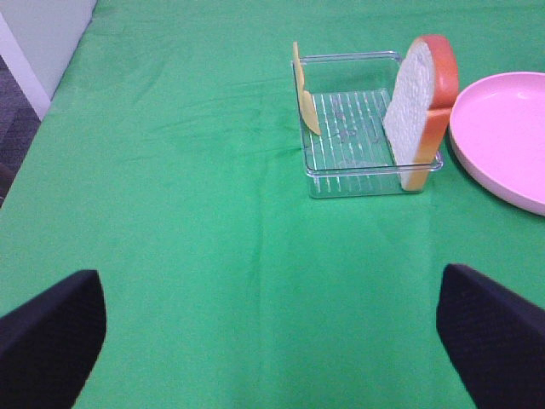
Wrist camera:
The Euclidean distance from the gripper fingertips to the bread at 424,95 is 0.308 m.
